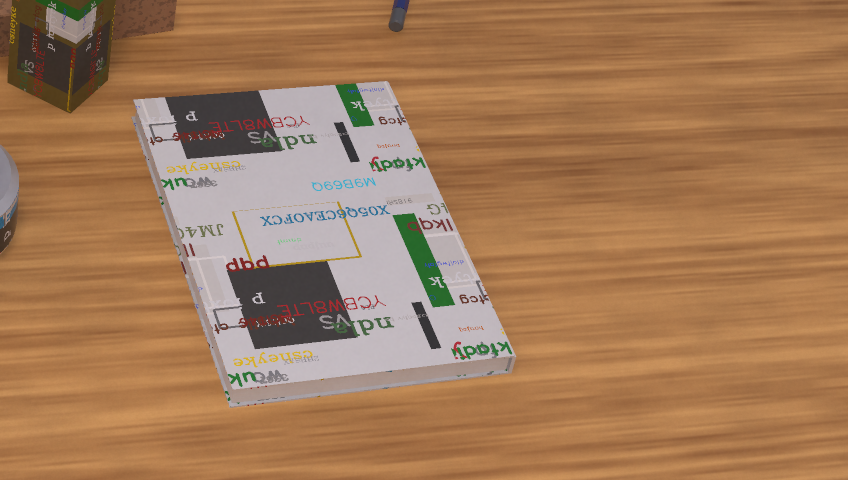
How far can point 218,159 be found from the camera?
1.144 metres

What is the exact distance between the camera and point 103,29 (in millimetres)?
1159

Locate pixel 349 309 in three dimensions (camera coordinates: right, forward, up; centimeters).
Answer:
(-3.7, 108.0, -3.4)

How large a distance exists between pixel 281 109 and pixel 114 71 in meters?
0.097

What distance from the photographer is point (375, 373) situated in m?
1.052

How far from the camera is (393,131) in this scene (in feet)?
3.887

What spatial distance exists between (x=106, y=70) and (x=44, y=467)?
275 mm

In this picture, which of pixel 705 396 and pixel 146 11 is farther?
pixel 146 11

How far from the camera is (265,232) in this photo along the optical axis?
1110mm

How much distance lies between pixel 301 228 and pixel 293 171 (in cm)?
4.3

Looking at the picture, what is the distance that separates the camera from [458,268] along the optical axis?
1115 millimetres

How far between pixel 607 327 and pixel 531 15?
0.258 metres

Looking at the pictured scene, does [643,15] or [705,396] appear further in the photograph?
[643,15]

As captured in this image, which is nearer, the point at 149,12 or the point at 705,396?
the point at 705,396

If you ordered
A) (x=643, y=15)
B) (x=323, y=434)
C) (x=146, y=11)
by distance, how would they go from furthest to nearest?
1. (x=643, y=15)
2. (x=146, y=11)
3. (x=323, y=434)

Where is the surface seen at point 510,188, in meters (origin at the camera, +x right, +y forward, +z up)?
(0.047, 1.187, 0.028)

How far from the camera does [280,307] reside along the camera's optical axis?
1073 mm

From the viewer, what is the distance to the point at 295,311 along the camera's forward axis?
3.518ft

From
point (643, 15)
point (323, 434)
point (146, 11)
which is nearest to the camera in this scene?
point (323, 434)

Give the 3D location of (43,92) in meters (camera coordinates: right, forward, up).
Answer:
(-0.203, 1.169, 0.079)

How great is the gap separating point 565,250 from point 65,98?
0.908 feet

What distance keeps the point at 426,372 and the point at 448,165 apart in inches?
6.44

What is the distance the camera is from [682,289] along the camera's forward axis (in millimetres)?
1152
